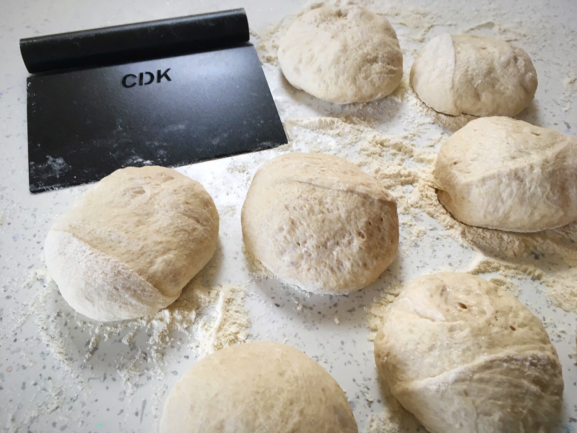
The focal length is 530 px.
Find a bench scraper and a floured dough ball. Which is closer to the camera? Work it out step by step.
Bench scraper: at (145, 97), depth ≈ 34.7 cm
Floured dough ball: at (133, 242), depth ≈ 25.3 cm
Comparison: 25.3 < 34.7
Closer to the camera: floured dough ball
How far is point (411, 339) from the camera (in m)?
0.237
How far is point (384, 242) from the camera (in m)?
0.269
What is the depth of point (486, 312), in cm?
23.5
